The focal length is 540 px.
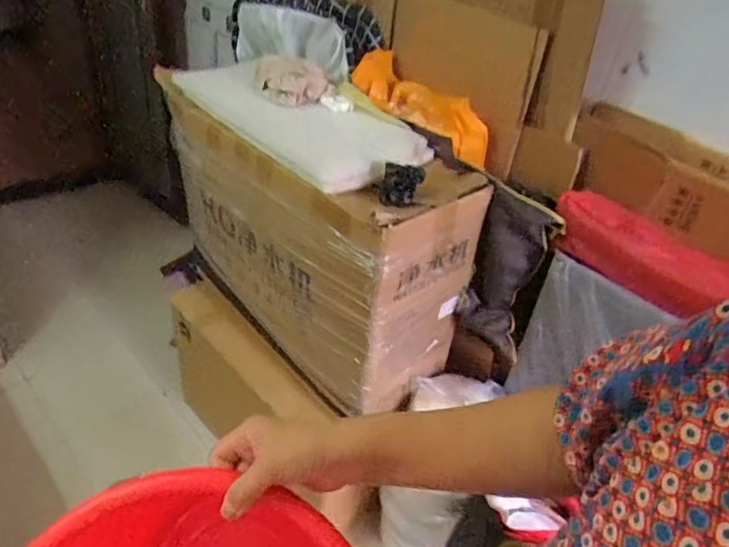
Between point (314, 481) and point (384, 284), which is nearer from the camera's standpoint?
point (314, 481)

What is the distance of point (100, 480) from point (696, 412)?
5.116 ft

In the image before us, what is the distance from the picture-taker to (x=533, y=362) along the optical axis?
1.060m

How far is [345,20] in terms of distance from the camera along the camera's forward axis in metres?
1.362

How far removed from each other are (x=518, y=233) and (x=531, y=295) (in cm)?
13.8

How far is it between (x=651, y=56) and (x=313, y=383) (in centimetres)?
91.2

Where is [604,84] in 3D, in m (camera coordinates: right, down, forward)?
(0.405, -0.319, 0.919)

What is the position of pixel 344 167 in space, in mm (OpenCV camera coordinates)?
(-37, -191, 981)

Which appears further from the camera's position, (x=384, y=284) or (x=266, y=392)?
(x=266, y=392)

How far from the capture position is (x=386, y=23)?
5.578 feet

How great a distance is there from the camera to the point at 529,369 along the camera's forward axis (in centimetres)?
106.9

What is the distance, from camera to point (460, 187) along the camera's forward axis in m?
0.908

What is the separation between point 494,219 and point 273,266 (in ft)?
1.443

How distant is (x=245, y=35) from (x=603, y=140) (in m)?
0.915

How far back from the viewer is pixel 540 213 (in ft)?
3.046

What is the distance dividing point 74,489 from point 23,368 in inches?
21.50

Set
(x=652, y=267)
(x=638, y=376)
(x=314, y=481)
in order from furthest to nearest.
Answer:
(x=652, y=267) > (x=314, y=481) > (x=638, y=376)

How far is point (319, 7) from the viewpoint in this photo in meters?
1.360

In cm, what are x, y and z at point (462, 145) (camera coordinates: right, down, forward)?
(20.3, -26.4, 112.3)

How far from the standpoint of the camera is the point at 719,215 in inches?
32.04

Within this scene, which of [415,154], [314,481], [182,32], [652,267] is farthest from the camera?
[182,32]

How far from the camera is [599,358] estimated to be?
1.418 ft
